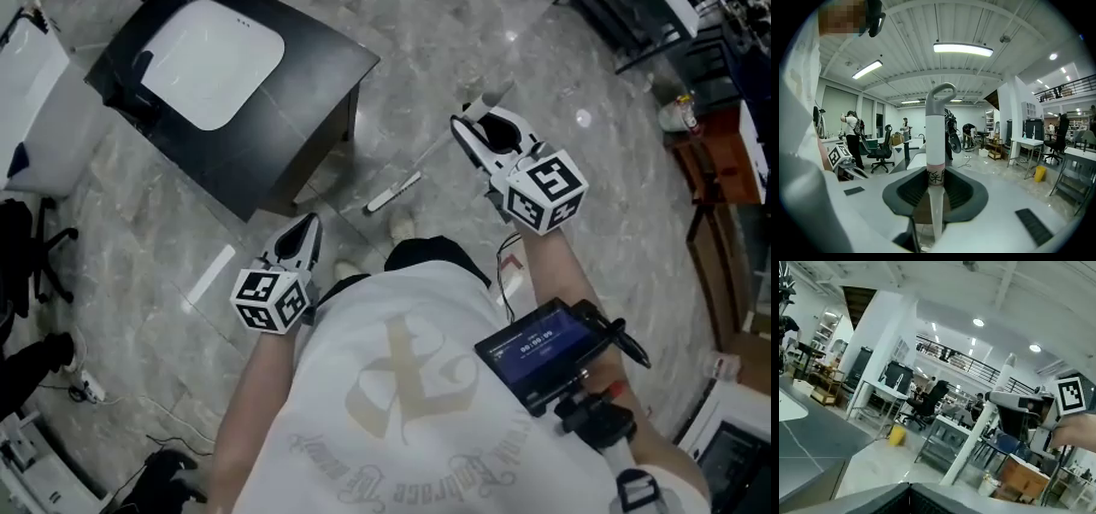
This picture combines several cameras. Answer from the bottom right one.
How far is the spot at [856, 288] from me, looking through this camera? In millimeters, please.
3329
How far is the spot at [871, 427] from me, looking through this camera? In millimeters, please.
2450
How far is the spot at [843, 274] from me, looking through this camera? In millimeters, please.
2941
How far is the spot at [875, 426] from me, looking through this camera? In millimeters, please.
2591
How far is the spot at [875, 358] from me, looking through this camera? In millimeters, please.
2544
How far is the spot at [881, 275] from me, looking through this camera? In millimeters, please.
2791
